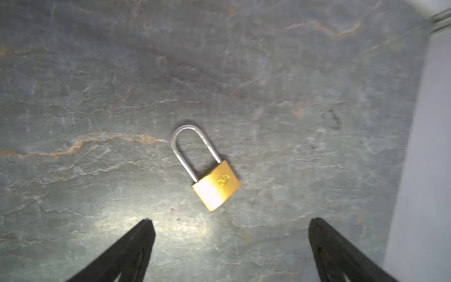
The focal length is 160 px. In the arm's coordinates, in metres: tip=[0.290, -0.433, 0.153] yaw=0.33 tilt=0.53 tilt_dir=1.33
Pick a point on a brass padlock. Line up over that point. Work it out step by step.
Brass padlock: pixel (216, 186)
Going straight down, the gripper lands at: (196, 173)
Error right in the image ≈ 0.025 m
Error up in the image ≈ -0.014 m
Image right, in the arm's axes = (cos(yaw), sin(yaw)) = (cos(0.33), sin(0.33)) = (0.946, 0.324)
Image up, in the arm's axes = (-sin(yaw), cos(yaw)) = (-0.324, 0.946)
Move = error right · image right + error up · image up = 0.025 · (0.946, 0.324) + (-0.014) · (-0.324, 0.946) = (0.028, -0.005) m
Target = tip + move = (0.290, -0.433) + (0.028, -0.005) = (0.318, -0.438) m
Distance to move = √(0.028² + (-0.005)²) = 0.028 m
Lined up before the move (within 0.02 m)? 0.028 ≥ 0.02, so no
